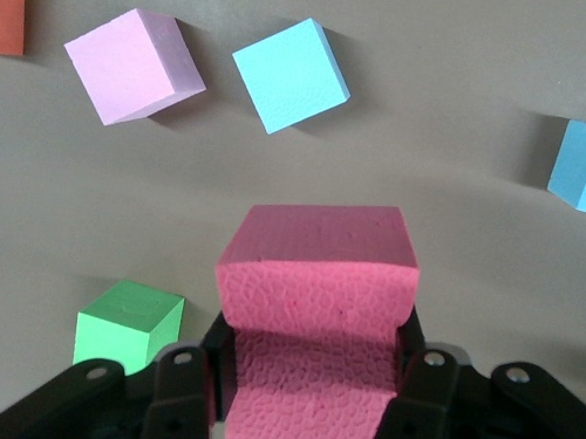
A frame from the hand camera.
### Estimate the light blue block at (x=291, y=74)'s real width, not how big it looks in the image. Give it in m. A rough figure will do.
Approximately 0.06 m.

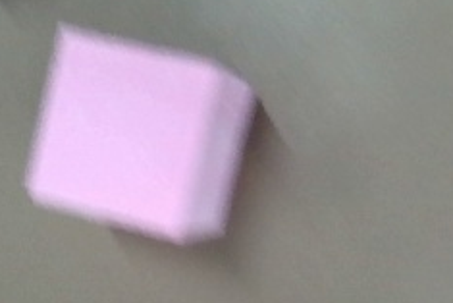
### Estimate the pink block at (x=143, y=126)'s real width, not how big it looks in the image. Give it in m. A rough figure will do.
Approximately 0.08 m.

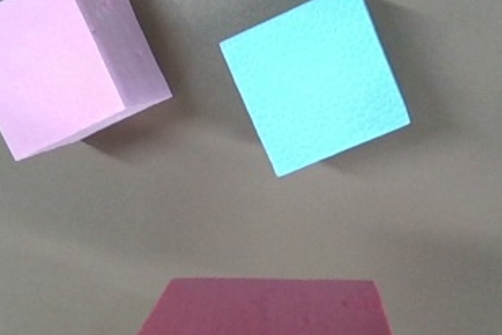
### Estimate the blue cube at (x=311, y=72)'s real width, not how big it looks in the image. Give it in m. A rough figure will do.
Approximately 0.06 m.

